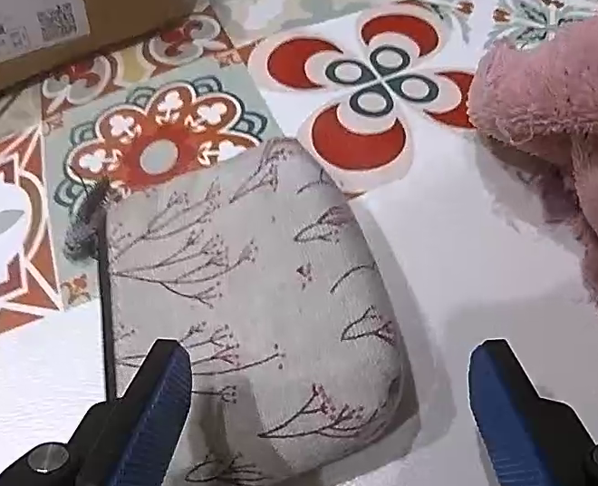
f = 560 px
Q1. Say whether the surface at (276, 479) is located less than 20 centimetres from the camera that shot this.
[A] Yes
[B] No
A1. A

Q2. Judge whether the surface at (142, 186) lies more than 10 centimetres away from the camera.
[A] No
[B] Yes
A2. B

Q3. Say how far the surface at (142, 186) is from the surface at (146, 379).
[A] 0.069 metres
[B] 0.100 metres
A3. B

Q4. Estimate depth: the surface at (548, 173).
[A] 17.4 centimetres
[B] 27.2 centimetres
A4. A

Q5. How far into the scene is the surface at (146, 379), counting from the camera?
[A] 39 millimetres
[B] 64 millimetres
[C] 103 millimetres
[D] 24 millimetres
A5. C

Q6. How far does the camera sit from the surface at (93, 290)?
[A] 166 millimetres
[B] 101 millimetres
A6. A

